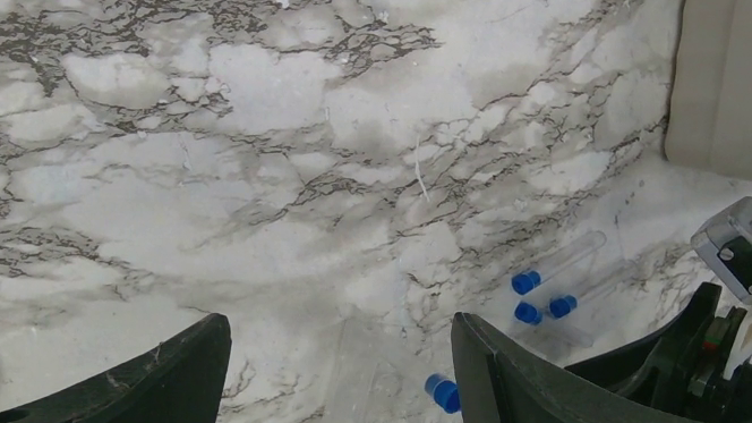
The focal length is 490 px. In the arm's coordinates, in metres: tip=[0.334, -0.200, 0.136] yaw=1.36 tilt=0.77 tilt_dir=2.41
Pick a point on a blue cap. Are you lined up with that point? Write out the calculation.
Blue cap: at (527, 279)
Going straight down, the gripper lands at: (249, 252)
Offset right in the image ≈ 0.184 m
Offset up in the image ≈ -0.033 m
Image right, in the arm's axes = (cos(yaw), sin(yaw)) = (cos(1.36), sin(1.36)) = (0.209, 0.978)
Image up, in the arm's axes = (-sin(yaw), cos(yaw)) = (-0.978, 0.209)
Move = offset right * image right + offset up * image up = 0.184 * (0.209, 0.978) + (-0.033) * (-0.978, 0.209) = (0.071, 0.173) m
Target = tip + move = (0.334, -0.200) + (0.071, 0.173) = (0.405, -0.027) m
Distance to move = sqrt(0.071^2 + 0.173^2) = 0.187 m
Lined up (within 0.02 m)? 0.187 >= 0.02, so no
